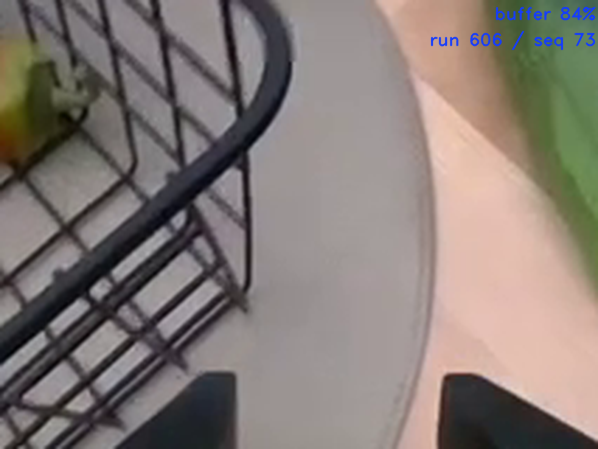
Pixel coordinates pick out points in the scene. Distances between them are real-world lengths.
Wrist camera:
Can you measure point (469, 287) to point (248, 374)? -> 7.0cm
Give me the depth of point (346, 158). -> 29.0cm
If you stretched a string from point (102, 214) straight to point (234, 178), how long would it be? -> 4.5cm
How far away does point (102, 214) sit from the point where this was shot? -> 29.4cm
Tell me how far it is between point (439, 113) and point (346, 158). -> 3.3cm
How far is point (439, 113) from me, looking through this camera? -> 29.1cm
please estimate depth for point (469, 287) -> 26.8cm
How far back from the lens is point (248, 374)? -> 26.7cm
